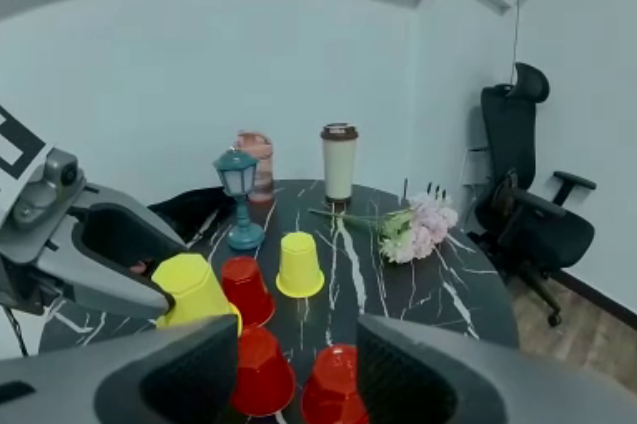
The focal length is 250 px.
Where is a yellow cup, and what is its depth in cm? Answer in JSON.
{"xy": [300, 265], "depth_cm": 34.2}
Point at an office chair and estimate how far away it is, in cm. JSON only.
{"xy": [529, 208], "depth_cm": 80.9}
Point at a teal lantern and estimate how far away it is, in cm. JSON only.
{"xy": [238, 183], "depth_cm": 42.3}
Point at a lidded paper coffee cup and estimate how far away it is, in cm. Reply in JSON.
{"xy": [338, 162], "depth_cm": 58.1}
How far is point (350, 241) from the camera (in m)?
0.47
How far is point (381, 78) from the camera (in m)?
0.89
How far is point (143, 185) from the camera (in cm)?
66.5
